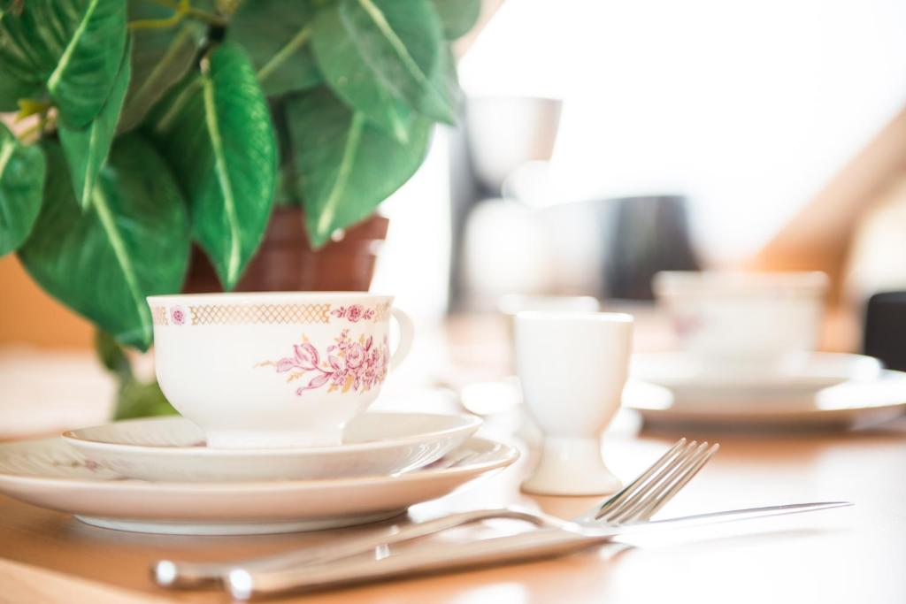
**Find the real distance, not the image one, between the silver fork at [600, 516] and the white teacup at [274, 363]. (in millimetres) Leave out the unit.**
124

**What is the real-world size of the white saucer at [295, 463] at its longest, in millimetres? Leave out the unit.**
133

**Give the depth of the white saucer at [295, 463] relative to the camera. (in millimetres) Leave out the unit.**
493

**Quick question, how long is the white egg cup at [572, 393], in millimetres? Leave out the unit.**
71

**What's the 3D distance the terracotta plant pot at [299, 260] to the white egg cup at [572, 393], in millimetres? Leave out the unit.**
204

